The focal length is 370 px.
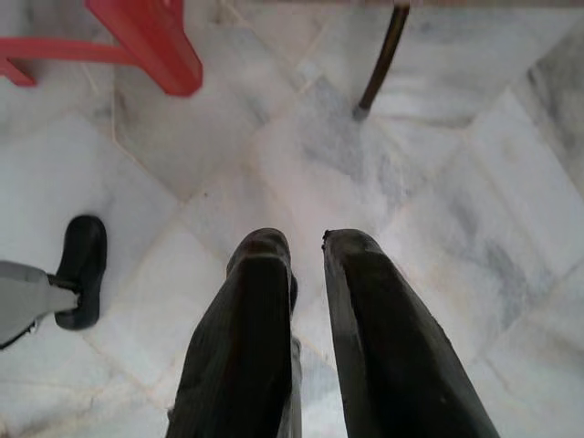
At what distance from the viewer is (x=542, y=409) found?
64.0 centimetres

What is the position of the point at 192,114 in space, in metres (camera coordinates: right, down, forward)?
(-0.172, -0.170, 0.637)

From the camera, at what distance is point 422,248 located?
2.108 ft

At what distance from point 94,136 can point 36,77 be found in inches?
5.45

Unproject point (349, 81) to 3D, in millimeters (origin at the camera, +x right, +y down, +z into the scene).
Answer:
(99, -230, 645)

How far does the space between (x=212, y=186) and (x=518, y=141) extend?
54.3cm

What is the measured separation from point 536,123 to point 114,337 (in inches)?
32.37

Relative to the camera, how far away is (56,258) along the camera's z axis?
24.85 inches

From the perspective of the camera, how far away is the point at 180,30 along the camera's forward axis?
1.753ft

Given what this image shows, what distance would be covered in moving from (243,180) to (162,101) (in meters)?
0.194

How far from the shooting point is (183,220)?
634 mm

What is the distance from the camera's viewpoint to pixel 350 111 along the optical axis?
644mm

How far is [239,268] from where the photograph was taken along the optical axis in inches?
2.80

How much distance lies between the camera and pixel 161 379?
24.59 inches

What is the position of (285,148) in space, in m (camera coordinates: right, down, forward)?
(-0.012, -0.112, 0.641)

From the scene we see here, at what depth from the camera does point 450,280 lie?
643mm

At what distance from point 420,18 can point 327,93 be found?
21.0 cm

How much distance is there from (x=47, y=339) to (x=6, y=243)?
0.595 feet
